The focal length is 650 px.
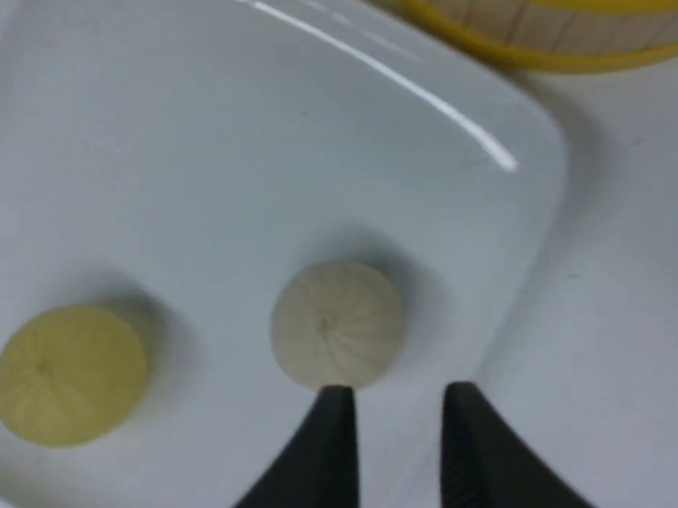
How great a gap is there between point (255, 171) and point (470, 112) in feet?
0.303

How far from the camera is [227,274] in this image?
0.274 meters

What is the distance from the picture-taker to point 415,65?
260mm

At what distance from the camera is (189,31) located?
0.284 meters

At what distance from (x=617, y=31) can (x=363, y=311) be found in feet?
0.434

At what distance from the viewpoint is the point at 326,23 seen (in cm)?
26.5

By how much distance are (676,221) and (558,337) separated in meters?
0.067

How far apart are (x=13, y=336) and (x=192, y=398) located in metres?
0.073

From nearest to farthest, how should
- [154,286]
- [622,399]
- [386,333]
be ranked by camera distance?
[386,333]
[622,399]
[154,286]

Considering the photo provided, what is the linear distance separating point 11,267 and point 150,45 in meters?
0.113

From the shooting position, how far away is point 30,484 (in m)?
0.275

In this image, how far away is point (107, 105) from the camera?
28.8 cm

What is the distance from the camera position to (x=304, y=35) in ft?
0.886

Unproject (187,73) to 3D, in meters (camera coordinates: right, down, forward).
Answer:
(-0.065, -0.077, 0.283)

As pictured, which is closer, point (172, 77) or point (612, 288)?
point (612, 288)

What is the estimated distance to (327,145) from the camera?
10.69 inches

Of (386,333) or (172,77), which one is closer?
(386,333)

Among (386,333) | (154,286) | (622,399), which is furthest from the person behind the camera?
(154,286)

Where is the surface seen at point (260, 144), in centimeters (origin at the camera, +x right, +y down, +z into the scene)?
(-3.3, -4.6, 27.6)

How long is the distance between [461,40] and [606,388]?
0.149 m

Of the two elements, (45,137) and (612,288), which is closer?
(612,288)

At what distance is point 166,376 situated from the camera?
27.3 cm

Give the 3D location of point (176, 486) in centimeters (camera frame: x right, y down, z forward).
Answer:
(-6.6, 9.5, 26.7)
